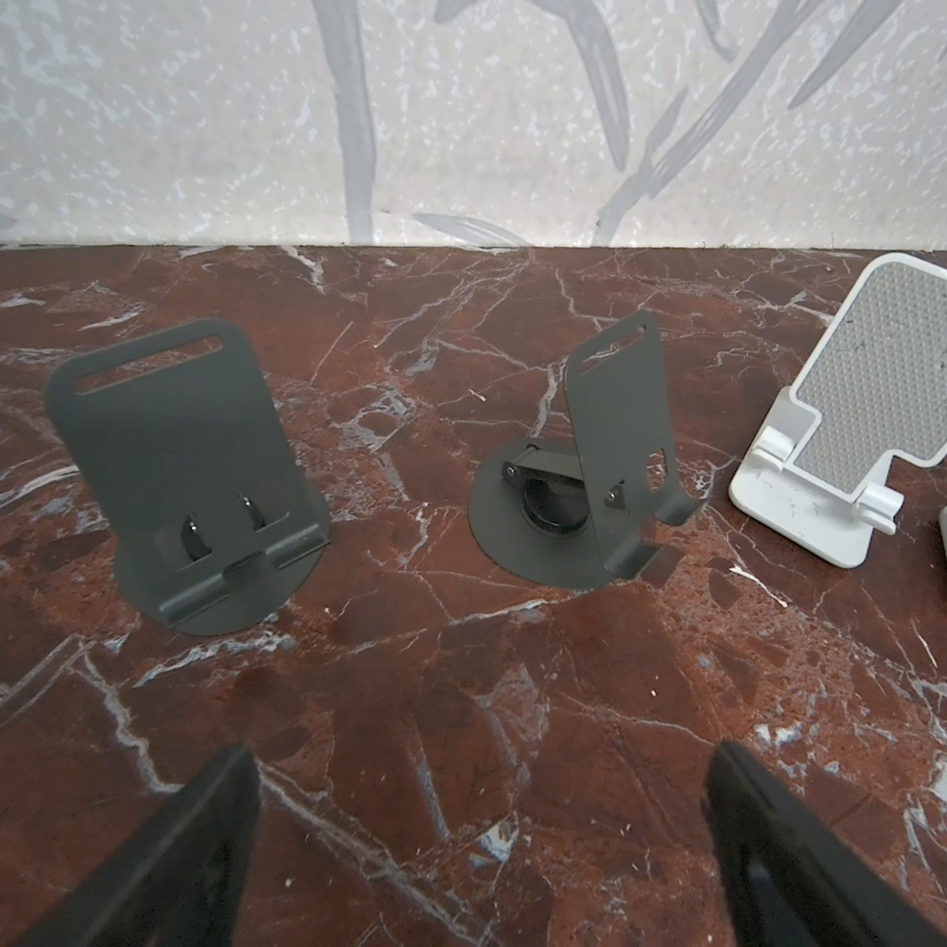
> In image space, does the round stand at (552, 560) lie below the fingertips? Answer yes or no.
No.
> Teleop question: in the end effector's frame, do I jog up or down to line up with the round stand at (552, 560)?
Shift down.
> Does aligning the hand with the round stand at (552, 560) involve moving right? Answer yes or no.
Yes
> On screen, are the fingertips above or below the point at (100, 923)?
In the image, the fingertips are above the point at (100, 923).
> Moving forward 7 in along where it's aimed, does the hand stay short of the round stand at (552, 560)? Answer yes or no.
No
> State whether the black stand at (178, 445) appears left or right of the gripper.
That's left.
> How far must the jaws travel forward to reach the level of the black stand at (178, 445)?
The black stand at (178, 445) is 9.4 cm ahead.
